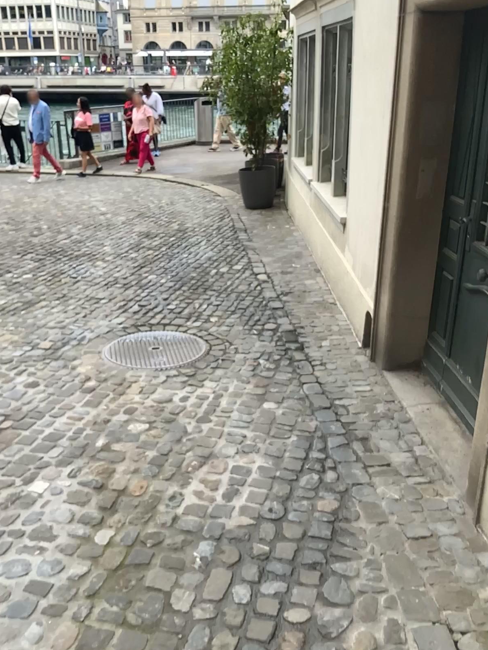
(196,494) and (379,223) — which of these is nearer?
(196,494)

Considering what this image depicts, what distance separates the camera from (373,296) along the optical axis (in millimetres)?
3957

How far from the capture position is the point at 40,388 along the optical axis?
3.75 meters

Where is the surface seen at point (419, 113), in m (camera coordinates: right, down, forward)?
(0.93, -1.12, 3.50)

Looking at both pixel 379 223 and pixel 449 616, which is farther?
pixel 379 223

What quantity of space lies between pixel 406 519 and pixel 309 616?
0.70 metres

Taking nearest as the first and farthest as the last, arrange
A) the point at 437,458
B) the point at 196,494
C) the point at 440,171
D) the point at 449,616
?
the point at 449,616 < the point at 196,494 < the point at 437,458 < the point at 440,171

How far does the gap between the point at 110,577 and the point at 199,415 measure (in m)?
1.27

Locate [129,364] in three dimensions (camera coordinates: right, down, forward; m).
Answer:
(-0.72, 0.25, 4.12)

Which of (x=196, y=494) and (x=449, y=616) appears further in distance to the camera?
(x=196, y=494)

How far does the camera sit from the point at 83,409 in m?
3.50

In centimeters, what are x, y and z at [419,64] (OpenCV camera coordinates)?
(90, -134, 342)

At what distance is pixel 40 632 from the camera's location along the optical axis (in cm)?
204

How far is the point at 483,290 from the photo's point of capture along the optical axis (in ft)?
10.6

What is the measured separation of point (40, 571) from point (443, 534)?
1.52m

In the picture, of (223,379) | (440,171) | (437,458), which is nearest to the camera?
(437,458)

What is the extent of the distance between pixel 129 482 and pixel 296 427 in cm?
95

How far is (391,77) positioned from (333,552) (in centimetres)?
249

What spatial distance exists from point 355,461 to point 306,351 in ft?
4.30

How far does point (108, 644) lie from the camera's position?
2015mm

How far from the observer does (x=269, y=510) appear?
8.87ft

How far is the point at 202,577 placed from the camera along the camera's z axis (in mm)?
2315

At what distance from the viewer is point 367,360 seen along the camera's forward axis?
4112 millimetres
